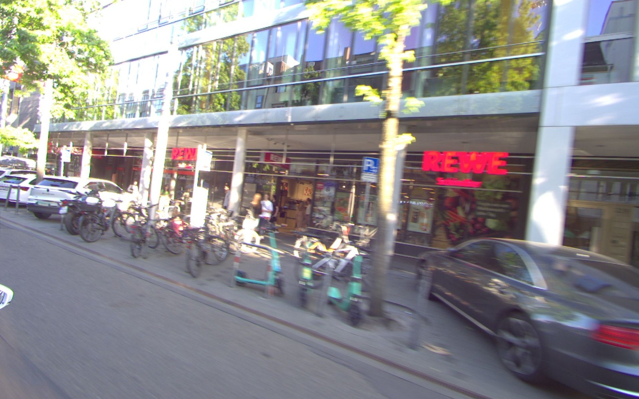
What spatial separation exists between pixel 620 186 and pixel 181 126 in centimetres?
1716

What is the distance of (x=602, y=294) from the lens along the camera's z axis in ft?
11.3

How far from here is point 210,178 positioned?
18190mm

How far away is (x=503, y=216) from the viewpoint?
10.7 meters

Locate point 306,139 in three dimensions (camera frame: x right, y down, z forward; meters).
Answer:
(-0.57, -2.54, 12.47)

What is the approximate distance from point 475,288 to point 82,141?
2608 cm

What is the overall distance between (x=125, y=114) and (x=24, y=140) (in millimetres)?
4988

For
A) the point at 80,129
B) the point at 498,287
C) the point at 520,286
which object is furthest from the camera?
the point at 80,129

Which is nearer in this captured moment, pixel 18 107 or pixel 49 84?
pixel 49 84

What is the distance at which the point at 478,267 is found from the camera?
498cm

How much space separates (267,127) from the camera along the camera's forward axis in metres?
11.7

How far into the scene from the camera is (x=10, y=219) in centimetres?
1106

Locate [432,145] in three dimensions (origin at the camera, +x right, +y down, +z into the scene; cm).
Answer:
(372, -202, 1099)

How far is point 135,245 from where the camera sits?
25.2ft

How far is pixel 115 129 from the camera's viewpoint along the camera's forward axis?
16992 millimetres

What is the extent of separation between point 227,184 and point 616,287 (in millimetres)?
16155

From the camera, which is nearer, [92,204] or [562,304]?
[562,304]

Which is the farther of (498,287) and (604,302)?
(498,287)

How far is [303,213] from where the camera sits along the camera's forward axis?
14.8m

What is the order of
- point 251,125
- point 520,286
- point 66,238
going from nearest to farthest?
point 520,286 < point 66,238 < point 251,125

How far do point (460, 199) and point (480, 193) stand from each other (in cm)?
66

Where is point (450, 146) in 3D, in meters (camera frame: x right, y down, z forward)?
(4.25, -1.96, 10.81)

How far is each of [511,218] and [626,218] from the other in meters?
2.78
